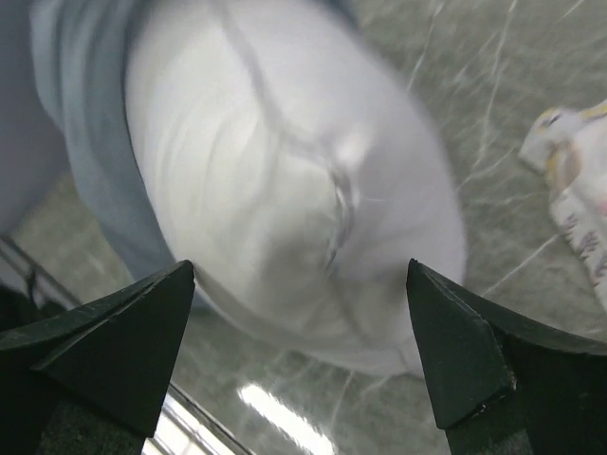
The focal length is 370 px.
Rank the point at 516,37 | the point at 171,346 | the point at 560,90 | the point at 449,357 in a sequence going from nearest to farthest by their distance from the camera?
the point at 449,357 < the point at 171,346 < the point at 560,90 < the point at 516,37

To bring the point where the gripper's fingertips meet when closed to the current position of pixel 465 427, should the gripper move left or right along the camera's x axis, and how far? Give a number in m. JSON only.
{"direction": "right", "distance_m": 0.044}

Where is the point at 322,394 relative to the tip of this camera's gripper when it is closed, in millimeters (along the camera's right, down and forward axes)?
(17, 151, 223)

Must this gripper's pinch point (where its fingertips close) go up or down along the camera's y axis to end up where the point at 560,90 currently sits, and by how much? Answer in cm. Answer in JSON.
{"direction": "up", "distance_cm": 18.1}

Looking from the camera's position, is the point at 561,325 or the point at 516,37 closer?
the point at 561,325

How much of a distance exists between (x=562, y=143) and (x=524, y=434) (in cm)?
37.6

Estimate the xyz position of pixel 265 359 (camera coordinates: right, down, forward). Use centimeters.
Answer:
(-5.0, 14.5, 40.3)

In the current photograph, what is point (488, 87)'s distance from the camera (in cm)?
47.2

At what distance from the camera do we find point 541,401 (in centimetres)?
6.1

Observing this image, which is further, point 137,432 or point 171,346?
point 171,346

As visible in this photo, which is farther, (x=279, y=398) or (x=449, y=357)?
(x=279, y=398)

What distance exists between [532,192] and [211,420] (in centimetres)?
42.0

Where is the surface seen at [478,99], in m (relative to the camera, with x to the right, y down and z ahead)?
(0.212, -0.160, 0.469)

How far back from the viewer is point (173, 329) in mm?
129

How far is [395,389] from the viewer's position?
0.36 metres

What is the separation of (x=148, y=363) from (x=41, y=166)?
2.156ft

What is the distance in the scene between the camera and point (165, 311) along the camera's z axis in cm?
12.2

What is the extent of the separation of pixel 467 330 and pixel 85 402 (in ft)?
0.29

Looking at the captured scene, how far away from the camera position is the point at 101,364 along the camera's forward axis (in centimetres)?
8.6

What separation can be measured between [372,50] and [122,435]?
57.5cm

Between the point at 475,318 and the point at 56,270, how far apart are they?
616mm

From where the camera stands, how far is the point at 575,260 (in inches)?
14.15

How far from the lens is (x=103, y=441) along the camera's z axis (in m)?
0.09

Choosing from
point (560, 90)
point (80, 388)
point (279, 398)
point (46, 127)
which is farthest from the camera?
point (46, 127)

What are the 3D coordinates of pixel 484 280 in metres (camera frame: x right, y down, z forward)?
(0.175, 0.055, 0.376)

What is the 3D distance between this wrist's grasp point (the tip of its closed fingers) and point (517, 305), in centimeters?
29.8

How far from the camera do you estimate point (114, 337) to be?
91 mm
